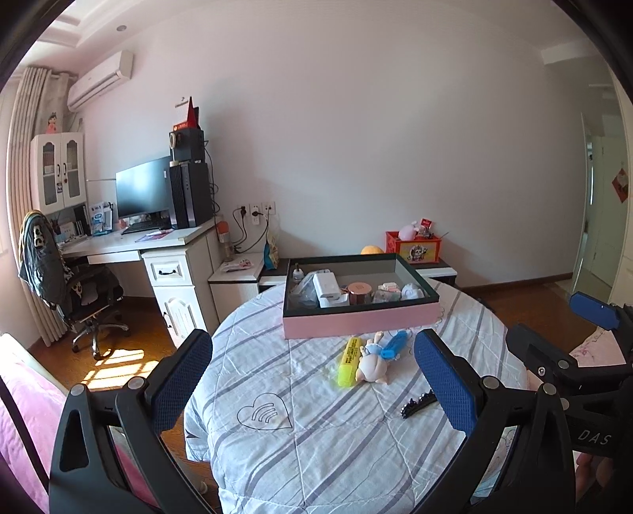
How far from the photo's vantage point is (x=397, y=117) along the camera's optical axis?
133.8 cm

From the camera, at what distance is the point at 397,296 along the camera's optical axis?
427mm

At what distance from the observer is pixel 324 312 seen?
1.283ft

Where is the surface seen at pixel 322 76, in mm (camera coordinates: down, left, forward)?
(-1199, -72, 1251)

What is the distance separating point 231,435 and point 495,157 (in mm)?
2182

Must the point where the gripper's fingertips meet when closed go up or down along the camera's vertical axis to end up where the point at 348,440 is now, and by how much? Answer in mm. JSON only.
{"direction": "down", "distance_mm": 165}

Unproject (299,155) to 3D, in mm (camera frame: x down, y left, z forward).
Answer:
(-664, 73, 1435)

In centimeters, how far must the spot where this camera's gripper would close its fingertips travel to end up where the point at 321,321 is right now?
27.3

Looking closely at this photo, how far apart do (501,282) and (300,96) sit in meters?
2.237

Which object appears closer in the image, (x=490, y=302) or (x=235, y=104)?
(x=235, y=104)

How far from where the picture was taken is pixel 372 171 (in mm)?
1464

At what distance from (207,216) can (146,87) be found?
128.0 cm

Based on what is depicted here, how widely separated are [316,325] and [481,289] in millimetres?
1989

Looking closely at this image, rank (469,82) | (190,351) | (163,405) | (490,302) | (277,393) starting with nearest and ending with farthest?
(163,405), (190,351), (277,393), (469,82), (490,302)

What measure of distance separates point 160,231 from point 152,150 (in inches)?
28.10

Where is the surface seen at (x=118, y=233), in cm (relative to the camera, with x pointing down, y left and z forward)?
(-21.2, 148.7, 144.0)

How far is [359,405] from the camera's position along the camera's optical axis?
0.859ft

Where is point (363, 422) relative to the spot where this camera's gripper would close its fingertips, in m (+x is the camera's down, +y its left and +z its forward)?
(0.156, -0.062, 0.106)

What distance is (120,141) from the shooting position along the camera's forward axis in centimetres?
134.1

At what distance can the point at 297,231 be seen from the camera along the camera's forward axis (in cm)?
160.1

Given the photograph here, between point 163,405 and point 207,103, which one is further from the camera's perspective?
point 207,103

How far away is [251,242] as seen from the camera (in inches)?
63.27

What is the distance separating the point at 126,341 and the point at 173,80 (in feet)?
6.445

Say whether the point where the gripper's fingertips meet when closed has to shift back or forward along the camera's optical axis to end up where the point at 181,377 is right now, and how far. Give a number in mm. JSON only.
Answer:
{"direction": "back", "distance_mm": 55}

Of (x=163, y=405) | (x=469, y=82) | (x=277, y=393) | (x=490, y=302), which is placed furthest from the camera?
(x=490, y=302)

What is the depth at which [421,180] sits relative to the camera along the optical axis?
4.832 ft

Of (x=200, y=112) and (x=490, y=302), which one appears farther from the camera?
(x=490, y=302)
